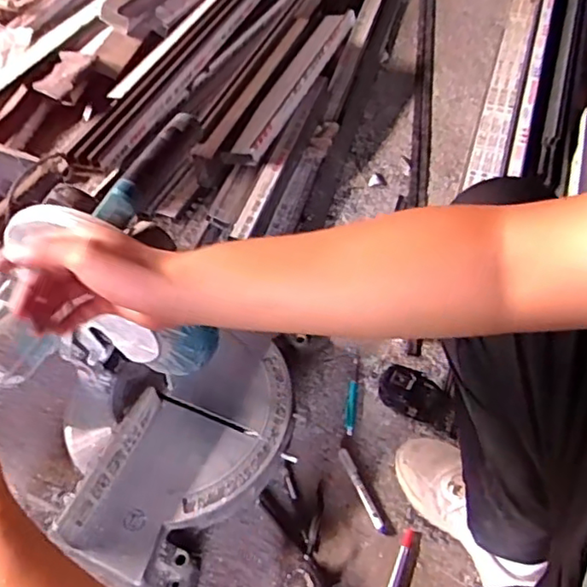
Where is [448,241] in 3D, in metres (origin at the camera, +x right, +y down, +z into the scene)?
(0.109, -0.037, 0.428)

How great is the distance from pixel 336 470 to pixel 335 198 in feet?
1.918

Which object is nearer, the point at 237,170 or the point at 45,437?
the point at 45,437

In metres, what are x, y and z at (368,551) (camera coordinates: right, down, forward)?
(0.103, 0.356, 0.840)

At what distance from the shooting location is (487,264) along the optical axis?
0.423 meters

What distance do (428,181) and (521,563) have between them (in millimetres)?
796

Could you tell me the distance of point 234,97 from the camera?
1.415m

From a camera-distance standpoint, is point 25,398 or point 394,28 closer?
point 25,398

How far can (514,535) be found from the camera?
2.351 feet

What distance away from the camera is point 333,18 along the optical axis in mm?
1464

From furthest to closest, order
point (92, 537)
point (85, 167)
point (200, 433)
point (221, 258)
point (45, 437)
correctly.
point (85, 167) > point (45, 437) > point (200, 433) > point (92, 537) > point (221, 258)

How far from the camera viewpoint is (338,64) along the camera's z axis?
1.494 m

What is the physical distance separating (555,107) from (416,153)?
316mm

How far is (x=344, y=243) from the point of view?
0.445 metres

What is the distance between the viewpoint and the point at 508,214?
431mm

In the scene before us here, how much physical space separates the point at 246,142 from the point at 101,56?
47.0 cm

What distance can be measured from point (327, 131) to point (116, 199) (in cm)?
80.6

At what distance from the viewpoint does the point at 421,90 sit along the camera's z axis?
1522 mm

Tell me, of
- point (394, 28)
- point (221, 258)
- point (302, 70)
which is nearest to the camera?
point (221, 258)

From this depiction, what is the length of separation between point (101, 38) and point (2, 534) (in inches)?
57.02

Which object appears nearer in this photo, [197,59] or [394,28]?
[197,59]

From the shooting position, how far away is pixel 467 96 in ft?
4.823

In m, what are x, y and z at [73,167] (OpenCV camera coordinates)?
(-0.426, -0.244, 1.181)
